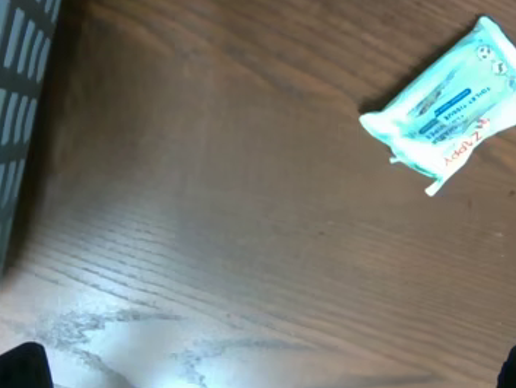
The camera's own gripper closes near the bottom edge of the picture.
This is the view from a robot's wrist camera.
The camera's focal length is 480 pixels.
1. Which way should the end effector shift to line up with the teal packet, left or right?
1. left 2. right
2
2. How far into the scene is the teal packet, counting from the camera?
1. 72.5 cm 2. 34.1 cm 3. 23.4 cm 4. 49.7 cm
2
